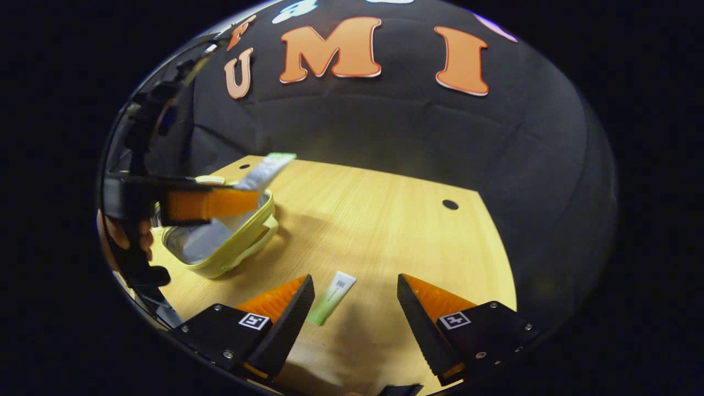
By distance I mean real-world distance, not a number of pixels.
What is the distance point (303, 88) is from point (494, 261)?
782 millimetres

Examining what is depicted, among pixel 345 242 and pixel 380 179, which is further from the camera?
pixel 380 179

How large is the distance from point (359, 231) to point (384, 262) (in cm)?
9.9

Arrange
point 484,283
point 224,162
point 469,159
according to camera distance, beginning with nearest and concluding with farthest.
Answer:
point 484,283 → point 469,159 → point 224,162

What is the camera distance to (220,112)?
589mm

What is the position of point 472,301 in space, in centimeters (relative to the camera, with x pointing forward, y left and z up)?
(21.5, -21.4, -19.9)

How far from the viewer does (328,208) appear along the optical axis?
0.447 metres

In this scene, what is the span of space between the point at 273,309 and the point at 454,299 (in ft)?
0.401

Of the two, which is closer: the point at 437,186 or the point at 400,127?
the point at 400,127

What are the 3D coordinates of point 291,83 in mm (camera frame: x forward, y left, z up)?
(443, 216, 470)

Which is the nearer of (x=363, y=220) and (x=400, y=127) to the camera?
(x=363, y=220)

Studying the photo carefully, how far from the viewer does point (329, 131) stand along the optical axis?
22.01 inches

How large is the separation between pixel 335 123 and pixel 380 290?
54.9 centimetres

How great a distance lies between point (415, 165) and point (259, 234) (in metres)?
0.510

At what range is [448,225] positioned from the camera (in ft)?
1.299

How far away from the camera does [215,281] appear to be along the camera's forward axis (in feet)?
0.749

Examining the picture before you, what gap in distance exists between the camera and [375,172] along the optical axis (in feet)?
2.065

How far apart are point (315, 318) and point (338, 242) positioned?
179 millimetres

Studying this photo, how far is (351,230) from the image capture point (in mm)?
380

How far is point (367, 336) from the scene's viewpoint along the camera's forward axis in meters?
0.184

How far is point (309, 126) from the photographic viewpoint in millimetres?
565

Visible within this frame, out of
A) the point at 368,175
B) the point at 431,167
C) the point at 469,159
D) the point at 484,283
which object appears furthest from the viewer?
the point at 368,175

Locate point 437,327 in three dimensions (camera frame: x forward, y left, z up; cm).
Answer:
(6.4, -4.5, -7.6)
